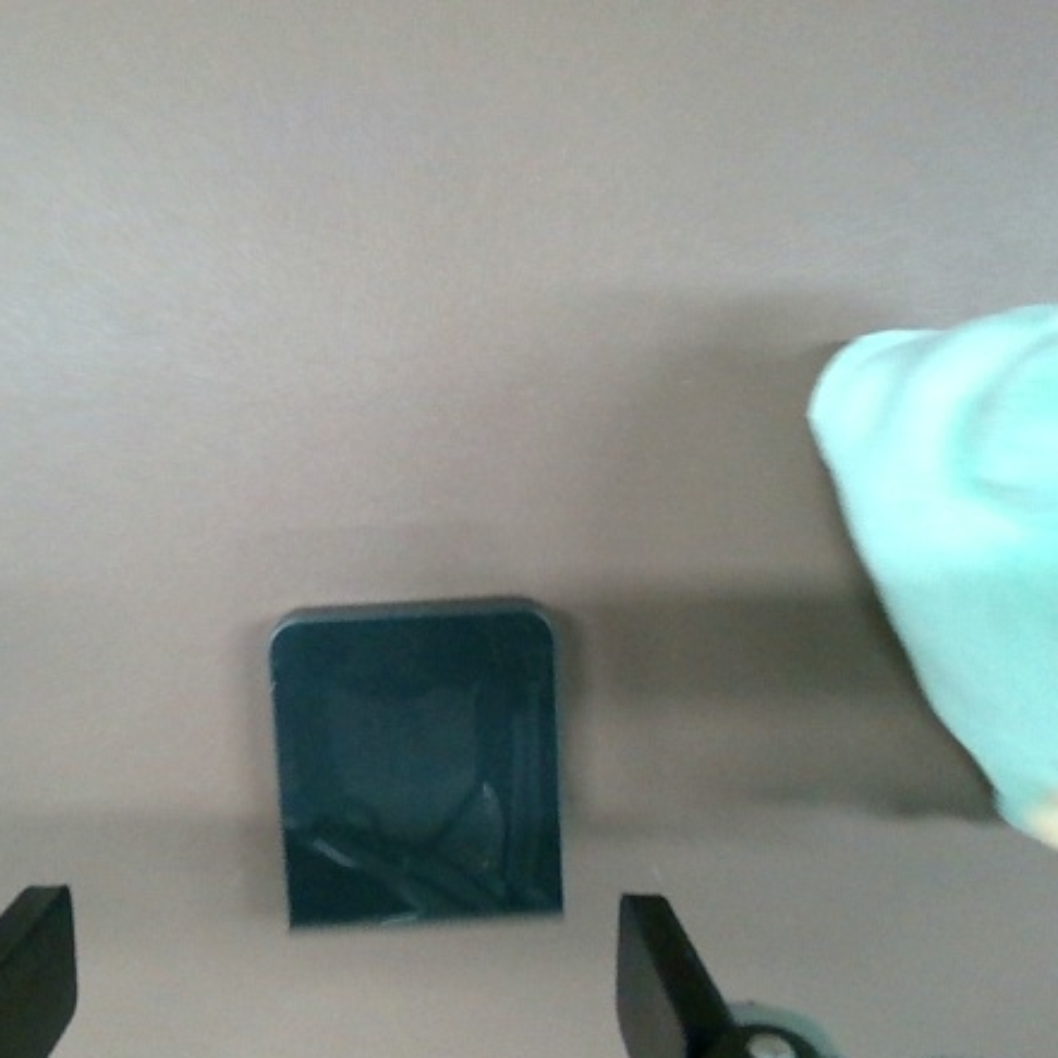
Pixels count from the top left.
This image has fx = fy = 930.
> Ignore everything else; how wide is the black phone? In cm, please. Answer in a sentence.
The true width of the black phone is 7.3cm.
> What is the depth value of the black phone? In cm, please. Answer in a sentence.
Measured from the camera, the black phone is 24.0cm away.
